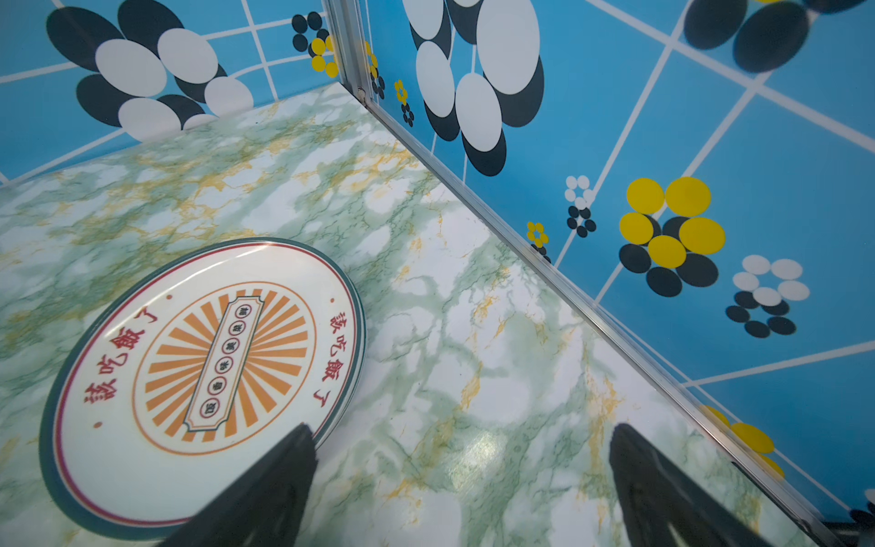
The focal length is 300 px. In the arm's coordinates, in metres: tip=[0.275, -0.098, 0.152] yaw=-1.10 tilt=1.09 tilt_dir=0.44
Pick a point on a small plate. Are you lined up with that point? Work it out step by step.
Small plate: at (223, 354)
Spot straight below the gripper: (445, 473)
Offset right in the picture: about -0.156 m
Offset up in the picture: about 0.064 m
Picture right, in the arm's axes = (cos(yaw), sin(yaw)) = (cos(-1.10), sin(-1.10)) = (0.454, -0.891)
Picture up, in the arm's axes = (-sin(yaw), cos(yaw)) = (0.891, 0.454)
Move = offset right * picture right + offset up * picture up = -0.156 * (0.454, -0.891) + 0.064 * (0.891, 0.454) = (-0.014, 0.168) m
Goal = tip + move = (0.275, -0.098) + (-0.014, 0.168) = (0.261, 0.070) m
Distance to move = sqrt((-0.014)^2 + 0.168^2) = 0.169 m
Lined up (within 0.02 m)? 0.169 >= 0.02, so no
